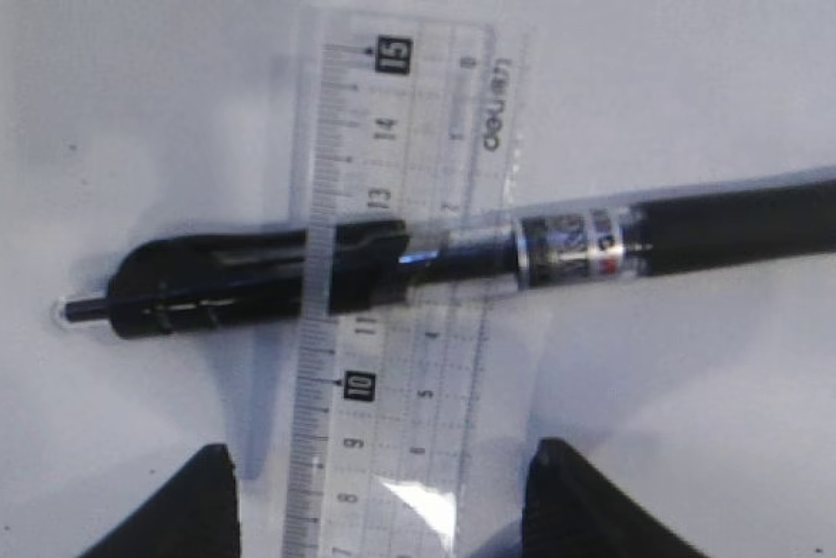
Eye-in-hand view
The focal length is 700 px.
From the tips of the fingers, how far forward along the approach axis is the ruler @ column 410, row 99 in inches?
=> 0.4 inches
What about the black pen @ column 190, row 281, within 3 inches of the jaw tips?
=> yes
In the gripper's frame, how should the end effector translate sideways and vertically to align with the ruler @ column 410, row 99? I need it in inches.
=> 0.2 inches right, then 2.3 inches up
